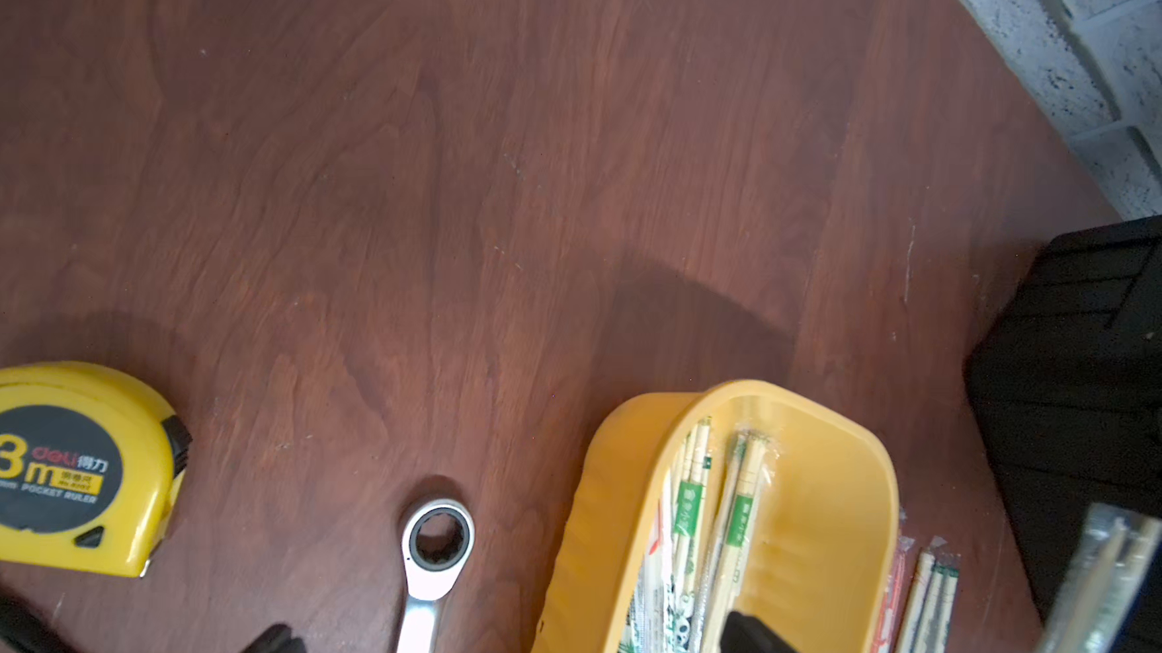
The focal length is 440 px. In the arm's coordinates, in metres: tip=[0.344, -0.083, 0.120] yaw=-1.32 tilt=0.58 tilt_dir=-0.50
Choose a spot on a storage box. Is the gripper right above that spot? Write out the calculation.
Storage box: pixel (572, 592)
Where the gripper would land: (420, 486)
Gap right in the image ~ 0.062 m
Gap up in the image ~ -0.045 m
Image right, in the arm's axes = (cos(yaw), sin(yaw)) = (cos(-1.32), sin(-1.32)) = (0.248, -0.969)
Image up, in the arm's axes = (-sin(yaw), cos(yaw)) = (0.969, 0.248)
Move = gap right * image right + gap up * image up = 0.062 * (0.248, -0.969) + (-0.045) * (0.969, 0.248) = (-0.028, -0.071) m
New position = tip + move = (0.344, -0.083) + (-0.028, -0.071) = (0.316, -0.154) m
Distance to move = sqrt((-0.028)**2 + (-0.071)**2) = 0.076 m
Lined up (within 0.02 m)? 0.076 >= 0.02, so no
